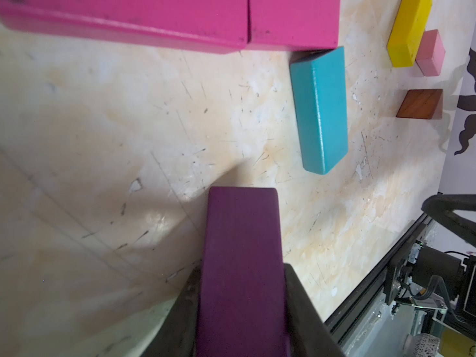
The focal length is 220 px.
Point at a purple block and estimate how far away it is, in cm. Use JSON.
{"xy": [241, 321], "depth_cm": 7.0}
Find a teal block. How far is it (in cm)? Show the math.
Pixel: (317, 73)
Opposite edges: (316, 53), (322, 174)
Span in pixels = sqrt((322 - 316)**2 + (174 - 53)**2) = 121 px
Actual span ~ 6.1 cm
Distance from the camera = focal length * actual span / span in pixels = 220 * 6.1 / 121 = 11.1 cm
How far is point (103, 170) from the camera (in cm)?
6.7
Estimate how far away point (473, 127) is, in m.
0.54
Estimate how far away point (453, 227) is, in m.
0.16
